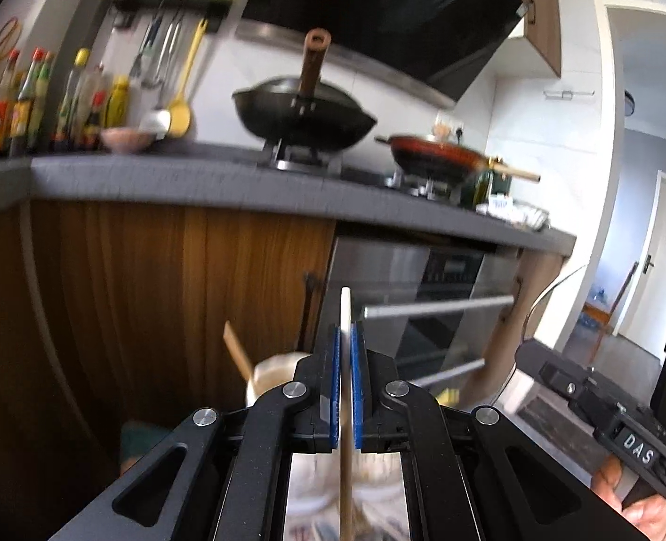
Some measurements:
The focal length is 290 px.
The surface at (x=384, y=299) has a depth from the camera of 52.0 centimeters.
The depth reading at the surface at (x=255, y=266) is 39.3 centimeters.
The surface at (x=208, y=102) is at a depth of 70.9 centimeters.
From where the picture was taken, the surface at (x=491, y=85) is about 108.9 centimeters away.
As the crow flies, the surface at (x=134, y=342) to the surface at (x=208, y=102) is 71.0 centimeters.
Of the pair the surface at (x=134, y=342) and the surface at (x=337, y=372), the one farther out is the surface at (x=134, y=342).
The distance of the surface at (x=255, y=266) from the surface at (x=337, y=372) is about 31.8 centimeters.
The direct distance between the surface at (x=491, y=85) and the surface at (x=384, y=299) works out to 134.3 centimeters.
